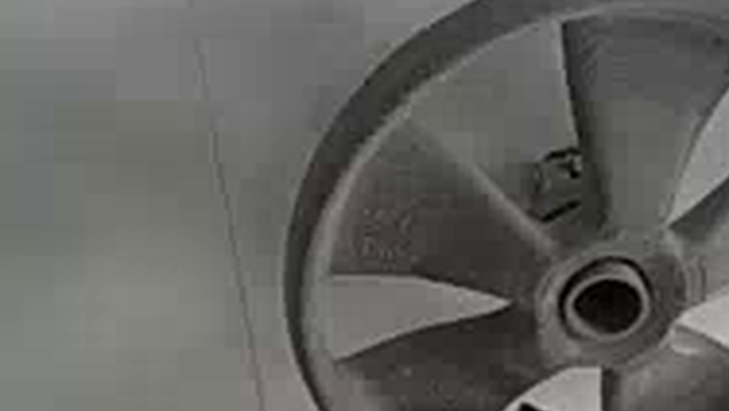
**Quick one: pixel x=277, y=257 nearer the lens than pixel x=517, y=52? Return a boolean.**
False

